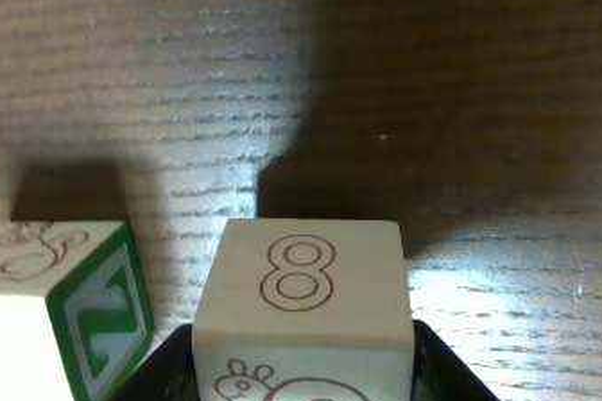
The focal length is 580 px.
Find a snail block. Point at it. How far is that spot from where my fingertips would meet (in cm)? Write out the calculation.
Where the fingertips would meet: pixel (290, 371), depth ≈ 9.5 cm
Snail block: pixel (303, 323), depth ≈ 7.9 cm
Ahead = object depth − fingertip depth = 7.9 − 9.5 = -1.6 cm
Right of the fingertips ≈ 0.2 cm
Down from the fingertips ≈ -1.2 cm
Distance = √(ahead² + right² + down²) = √((-1.6)² + 0.2² + (-1.2)²) = 2.0 cm
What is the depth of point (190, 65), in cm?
10.7
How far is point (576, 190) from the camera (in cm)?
9.9
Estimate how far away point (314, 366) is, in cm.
7.8
